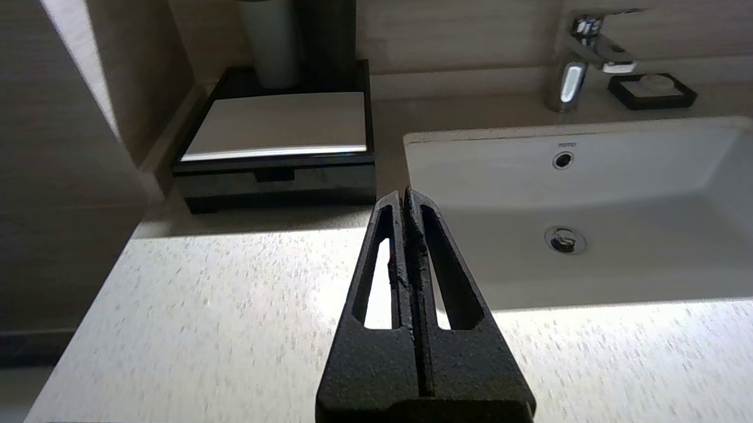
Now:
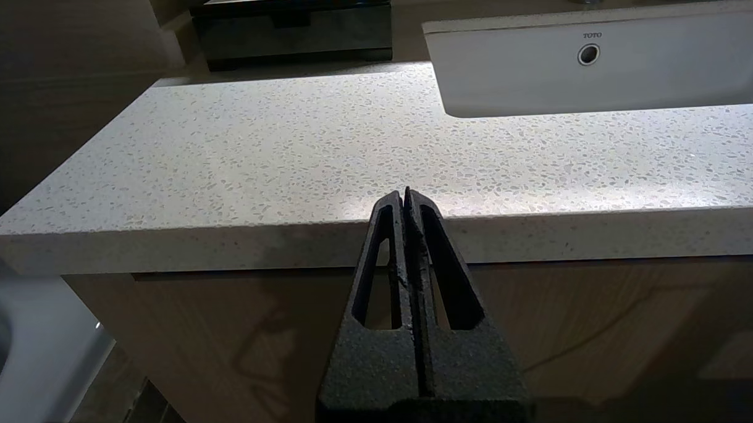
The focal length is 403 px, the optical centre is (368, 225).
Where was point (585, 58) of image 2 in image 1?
[559, 163]
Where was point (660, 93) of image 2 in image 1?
[630, 192]
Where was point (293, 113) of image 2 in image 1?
[283, 302]
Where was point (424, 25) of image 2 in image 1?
[405, 137]
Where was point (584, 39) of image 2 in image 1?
[559, 148]
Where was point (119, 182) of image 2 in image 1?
[115, 418]
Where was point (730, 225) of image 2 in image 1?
out of view
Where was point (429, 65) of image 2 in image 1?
hidden
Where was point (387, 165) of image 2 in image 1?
hidden
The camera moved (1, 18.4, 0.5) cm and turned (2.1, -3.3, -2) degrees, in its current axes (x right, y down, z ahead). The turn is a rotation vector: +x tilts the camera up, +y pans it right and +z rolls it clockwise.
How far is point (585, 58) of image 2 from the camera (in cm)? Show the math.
Same point in image 1: (559, 163)
Lens distortion: small
Without the rotation = (559, 163) rotated by (-2.1, 3.3, 2) degrees = (589, 184)
Disparity in y = 184 - 58 = 126 px
Pixels from centre = 184 - 225 = -41 px
Depth = (focal length * move down - pixels from centre * move ahead) / disparity = (403 * 18.4 - (-41) * 0.5) / 126 = (7415.2 - (-20.5)) / 126 = 7435.7 / 126 = 59.0 cm
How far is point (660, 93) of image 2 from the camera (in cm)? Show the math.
Same point in image 1: (630, 192)
Lens distortion: small
Without the rotation = (630, 192) rotated by (-2.1, 3.3, 2) degrees = (665, 216)
Disparity in y = 216 - 93 = 123 px
Pixels from centre = 216 - 225 = -9 px
Depth = (focal length * move down - pixels from centre * move ahead) / disparity = (403 * 18.4 - (-9) * 0.5) / 123 = (7415.2 - (-4.5)) / 123 = 7419.7 / 123 = 60.3 cm
